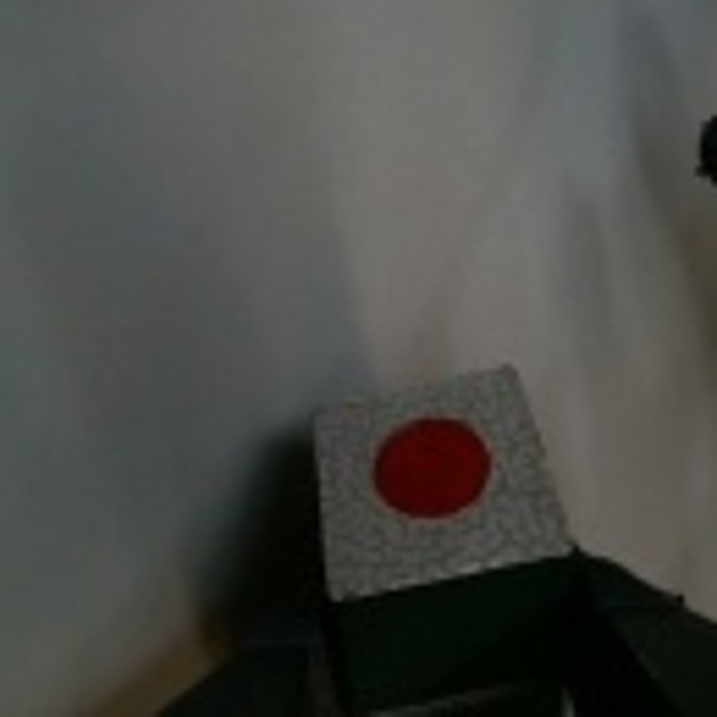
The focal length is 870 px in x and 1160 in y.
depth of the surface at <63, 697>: 14.4 cm
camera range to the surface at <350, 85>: 16.6 cm
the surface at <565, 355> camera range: 21.3 cm
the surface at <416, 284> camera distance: 18.1 cm
